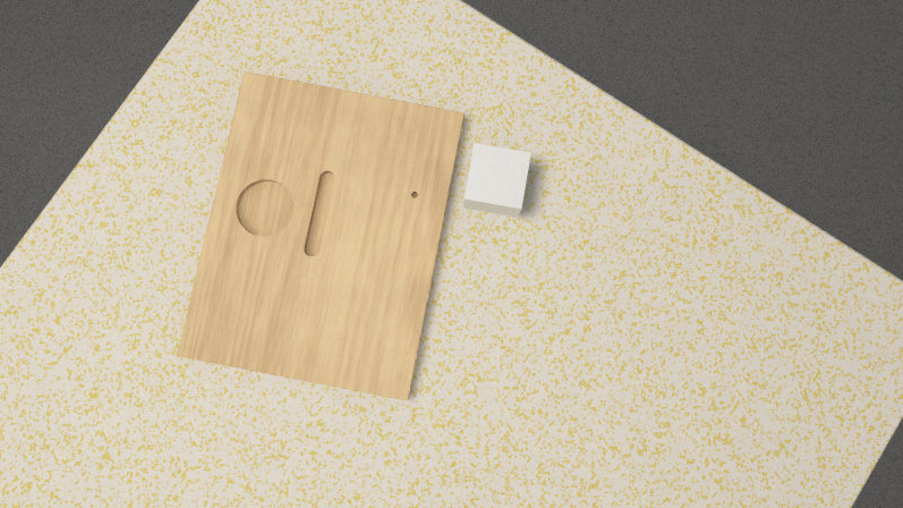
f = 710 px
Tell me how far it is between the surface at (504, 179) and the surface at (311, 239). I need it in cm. approximately 14.1 centimetres
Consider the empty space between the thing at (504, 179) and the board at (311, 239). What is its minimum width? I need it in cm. approximately 1.1 centimetres
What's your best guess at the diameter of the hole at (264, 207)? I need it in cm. approximately 3.9 centimetres
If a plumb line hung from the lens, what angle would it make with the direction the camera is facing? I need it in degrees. approximately 5°
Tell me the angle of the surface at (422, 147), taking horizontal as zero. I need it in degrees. approximately 0°
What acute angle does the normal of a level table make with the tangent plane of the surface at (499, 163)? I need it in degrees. approximately 90°
